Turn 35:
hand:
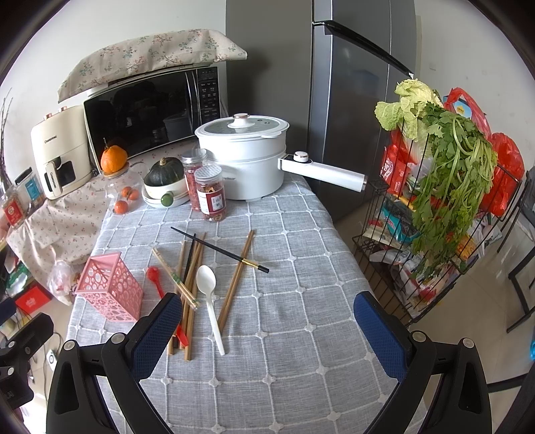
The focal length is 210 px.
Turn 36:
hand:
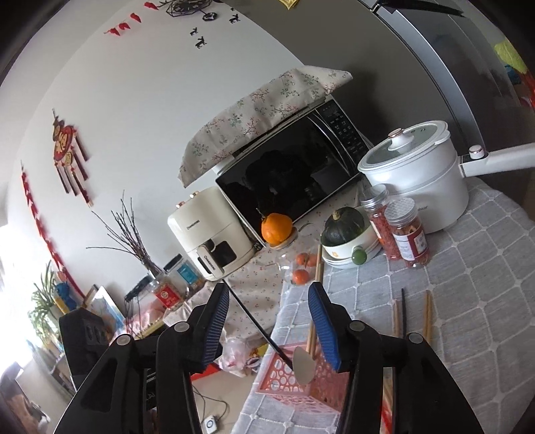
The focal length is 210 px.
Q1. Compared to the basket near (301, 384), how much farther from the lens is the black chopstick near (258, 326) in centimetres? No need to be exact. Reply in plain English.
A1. The front-to-back separation from the basket near (301, 384) back to the black chopstick near (258, 326) is 11 cm.

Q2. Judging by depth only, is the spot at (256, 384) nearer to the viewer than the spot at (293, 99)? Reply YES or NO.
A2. YES

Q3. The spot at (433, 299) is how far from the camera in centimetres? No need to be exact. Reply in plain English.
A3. The distance from the camera to the spot at (433, 299) comes out to 23 cm.

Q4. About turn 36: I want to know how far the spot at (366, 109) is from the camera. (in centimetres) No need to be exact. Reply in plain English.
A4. Measured from the camera, the spot at (366, 109) is 64 cm away.

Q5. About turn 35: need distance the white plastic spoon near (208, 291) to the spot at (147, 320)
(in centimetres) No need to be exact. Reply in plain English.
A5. The distance from the white plastic spoon near (208, 291) to the spot at (147, 320) is 26 cm.

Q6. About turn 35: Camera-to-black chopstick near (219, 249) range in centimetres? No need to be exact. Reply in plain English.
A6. From the lens, the black chopstick near (219, 249) is about 38 cm away.

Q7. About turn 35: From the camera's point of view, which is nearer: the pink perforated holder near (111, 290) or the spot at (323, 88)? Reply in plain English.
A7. Comparing the pink perforated holder near (111, 290) with the spot at (323, 88), the nearer to the camera is the pink perforated holder near (111, 290).

